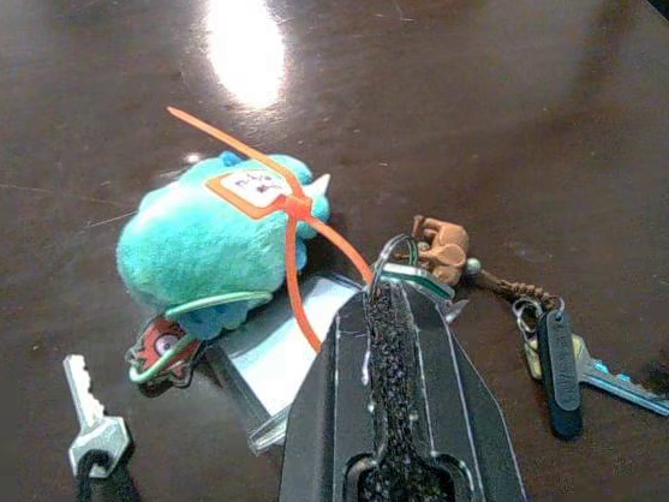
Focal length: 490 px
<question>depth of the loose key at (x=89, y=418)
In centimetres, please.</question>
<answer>~18.6 cm</answer>
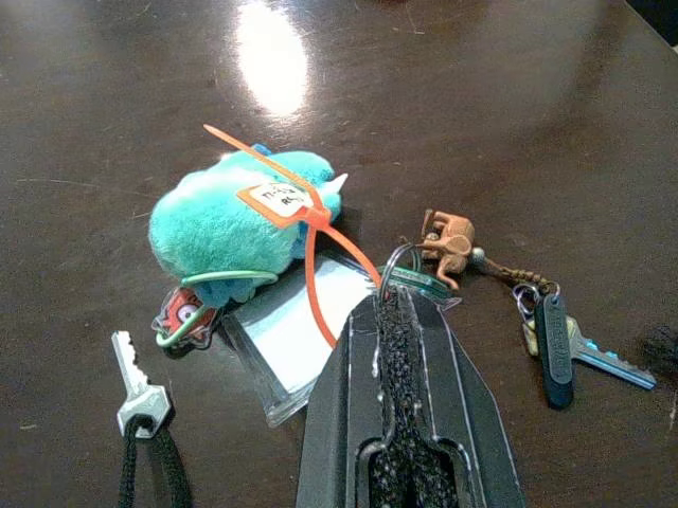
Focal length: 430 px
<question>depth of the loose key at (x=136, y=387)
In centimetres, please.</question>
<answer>~18.5 cm</answer>
